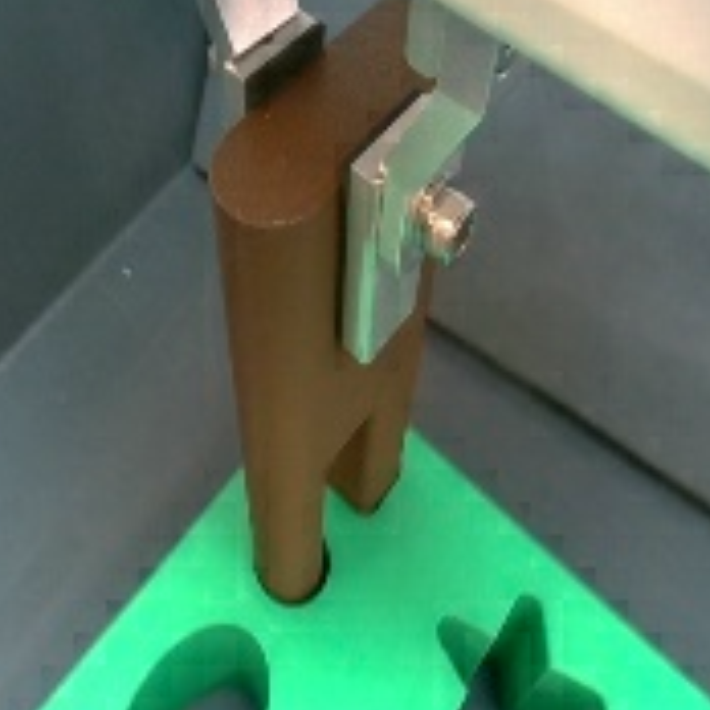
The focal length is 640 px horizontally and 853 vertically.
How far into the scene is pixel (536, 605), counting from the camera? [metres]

0.23 metres

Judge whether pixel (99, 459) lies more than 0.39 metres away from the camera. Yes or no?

No

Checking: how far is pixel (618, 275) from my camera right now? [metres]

0.31 metres

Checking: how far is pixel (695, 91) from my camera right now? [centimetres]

7 centimetres

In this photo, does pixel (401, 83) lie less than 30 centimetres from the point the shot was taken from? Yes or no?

Yes

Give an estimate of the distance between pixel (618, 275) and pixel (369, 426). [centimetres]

18 centimetres

